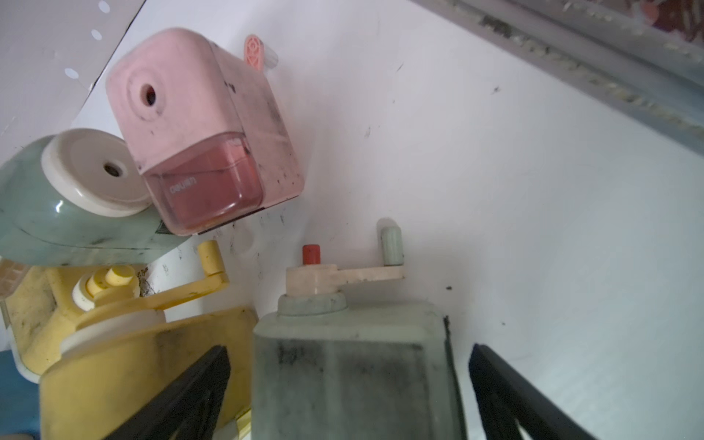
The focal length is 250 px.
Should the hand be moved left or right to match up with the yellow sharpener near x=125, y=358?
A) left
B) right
A) left
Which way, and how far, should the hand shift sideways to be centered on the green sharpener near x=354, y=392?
0.1 cm right
